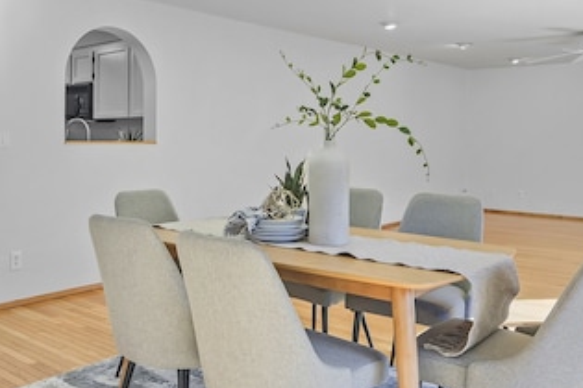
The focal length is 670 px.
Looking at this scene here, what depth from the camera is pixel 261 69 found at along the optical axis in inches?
256

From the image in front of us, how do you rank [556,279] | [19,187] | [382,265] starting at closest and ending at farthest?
[382,265] < [19,187] < [556,279]

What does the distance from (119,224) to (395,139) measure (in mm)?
7106

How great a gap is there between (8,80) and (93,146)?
2.72ft

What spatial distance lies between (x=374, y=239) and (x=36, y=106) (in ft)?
9.18

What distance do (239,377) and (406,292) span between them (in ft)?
1.78

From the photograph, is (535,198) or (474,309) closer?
(474,309)

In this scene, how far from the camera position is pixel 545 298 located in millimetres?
5168

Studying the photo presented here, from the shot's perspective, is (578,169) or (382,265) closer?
(382,265)

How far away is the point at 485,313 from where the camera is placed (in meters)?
2.24

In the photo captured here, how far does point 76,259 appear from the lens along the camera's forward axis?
191 inches

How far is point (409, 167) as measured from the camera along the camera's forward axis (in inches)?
368

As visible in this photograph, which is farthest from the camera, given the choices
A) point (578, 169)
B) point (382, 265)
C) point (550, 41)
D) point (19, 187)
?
point (578, 169)

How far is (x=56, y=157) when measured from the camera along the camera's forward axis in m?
4.65

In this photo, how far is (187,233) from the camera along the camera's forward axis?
195 centimetres

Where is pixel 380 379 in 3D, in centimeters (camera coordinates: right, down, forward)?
(28, 60, 216)

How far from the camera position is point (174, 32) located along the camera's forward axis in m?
5.53

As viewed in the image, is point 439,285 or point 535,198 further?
point 535,198

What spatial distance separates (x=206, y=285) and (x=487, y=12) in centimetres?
485

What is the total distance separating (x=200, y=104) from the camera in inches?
229

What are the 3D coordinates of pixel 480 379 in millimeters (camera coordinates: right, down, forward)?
(562, 562, 2048)

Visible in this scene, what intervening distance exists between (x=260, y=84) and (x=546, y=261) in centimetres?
326

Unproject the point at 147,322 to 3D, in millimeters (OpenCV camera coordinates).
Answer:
(-493, 438, 2219)
